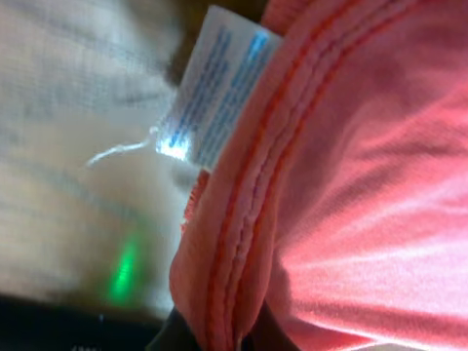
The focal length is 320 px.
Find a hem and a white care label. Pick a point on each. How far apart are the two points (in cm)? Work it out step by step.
Hem: pixel (238, 224), depth ≈ 7.5 cm
White care label: pixel (213, 88), depth ≈ 7.1 cm
Offset in the image plane ≈ 3.2 cm
Depth offset = 7.5 - 7.1 = 0.4 cm
Straight-line distance = √(offset in the image plane² + depth offset²) = √(3.2² + 0.4²) = 3.2 cm
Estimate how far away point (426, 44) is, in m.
0.06
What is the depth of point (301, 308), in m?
0.14
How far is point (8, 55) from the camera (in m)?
0.07
